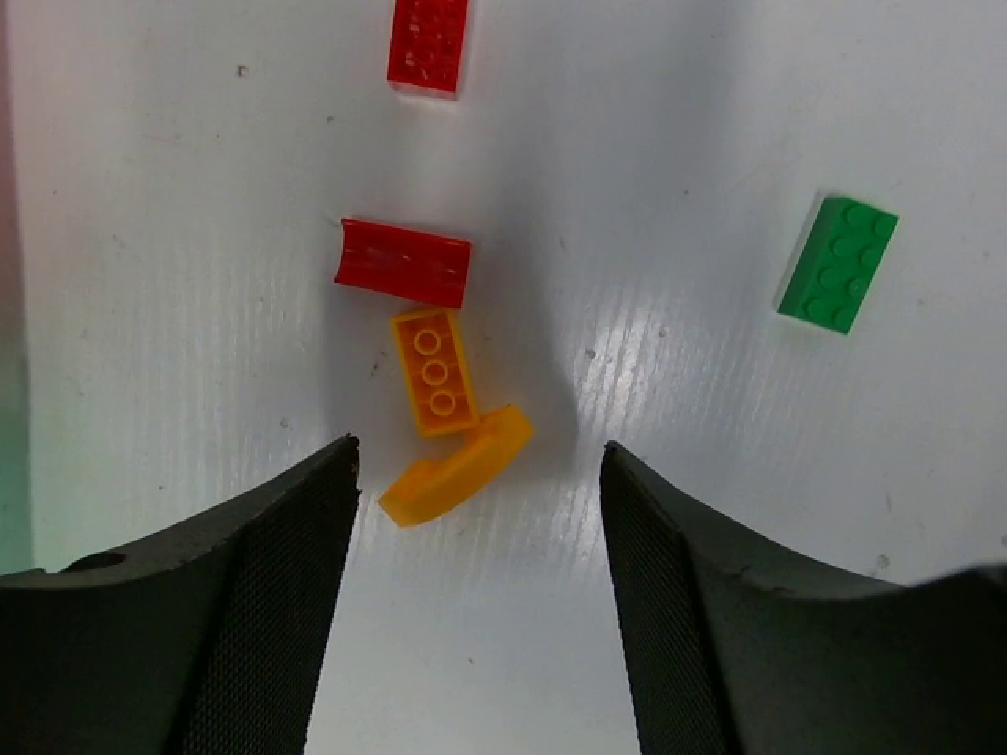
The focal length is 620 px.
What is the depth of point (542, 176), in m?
0.154
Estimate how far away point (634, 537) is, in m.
0.108
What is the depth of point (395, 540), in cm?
17.6
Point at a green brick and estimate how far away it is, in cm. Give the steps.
Position in the image: (852, 235)
Edge pixels: (814, 322), (863, 205)
Apparent span = sqrt((863 - 814)^2 + (322 - 205)^2) = 127 px
Physical span ≈ 3.1 cm
Depth = focal length * physical span / apparent span = 620 * 3.1 / 127 = 15.1 cm
